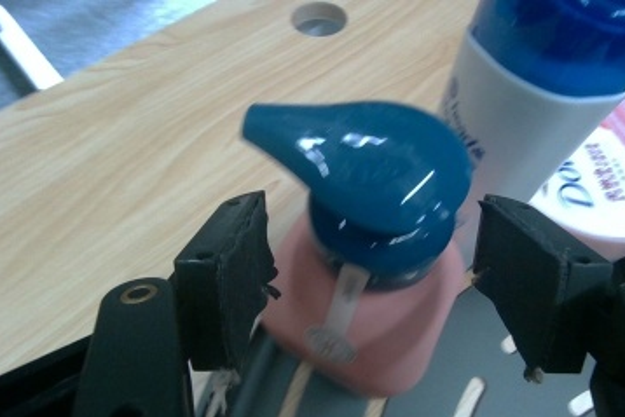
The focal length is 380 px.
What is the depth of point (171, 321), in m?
0.061
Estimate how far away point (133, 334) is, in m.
0.058
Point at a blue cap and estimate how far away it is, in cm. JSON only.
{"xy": [578, 46], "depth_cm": 8.0}
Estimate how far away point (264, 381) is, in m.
0.190
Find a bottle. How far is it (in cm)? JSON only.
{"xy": [556, 54], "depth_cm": 8.4}
